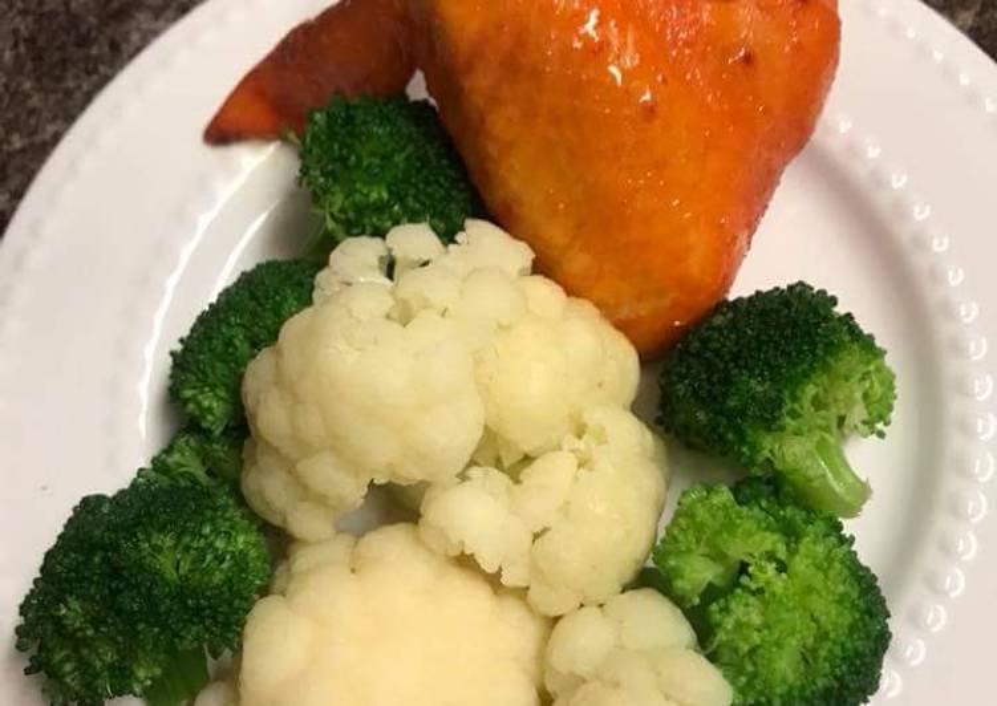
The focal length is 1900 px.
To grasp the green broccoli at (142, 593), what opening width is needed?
approx. 5.8 centimeters
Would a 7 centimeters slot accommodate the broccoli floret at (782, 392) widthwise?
yep
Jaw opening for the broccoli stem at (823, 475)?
approx. 1.4 centimeters
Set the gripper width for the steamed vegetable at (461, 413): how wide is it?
approx. 9.2 centimeters
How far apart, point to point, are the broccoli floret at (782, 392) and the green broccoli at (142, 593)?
approx. 14.8 centimeters
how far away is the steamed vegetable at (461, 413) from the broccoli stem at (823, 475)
approx. 8.6 centimeters
